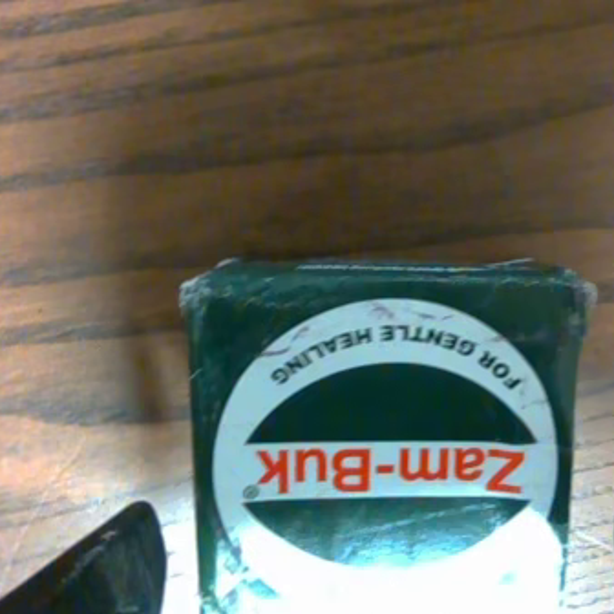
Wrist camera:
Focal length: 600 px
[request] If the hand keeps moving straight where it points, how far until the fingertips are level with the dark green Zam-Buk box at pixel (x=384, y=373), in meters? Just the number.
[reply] 0.008
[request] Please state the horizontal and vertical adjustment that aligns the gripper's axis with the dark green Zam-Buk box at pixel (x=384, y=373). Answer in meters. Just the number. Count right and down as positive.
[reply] 0.002, -0.026
